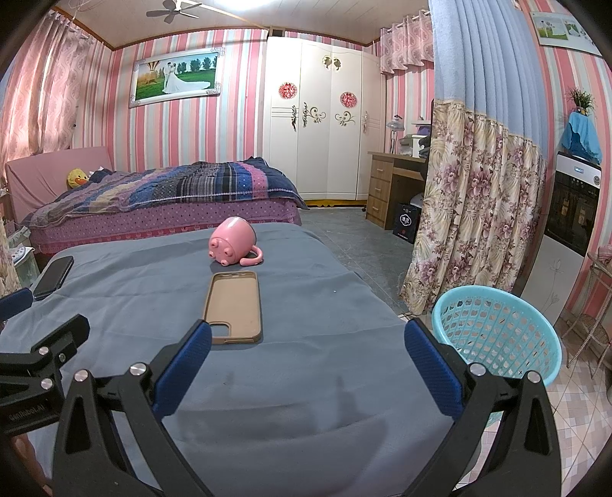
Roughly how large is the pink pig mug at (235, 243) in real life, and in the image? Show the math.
Actual span ≈ 8.9 cm
Endpoints: (234, 216), (236, 264)
Span in pixels = √((236 - 234)² + (264 - 216)²) = 48 px
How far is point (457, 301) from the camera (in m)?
0.35
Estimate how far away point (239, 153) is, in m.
2.91
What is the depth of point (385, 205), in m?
2.16
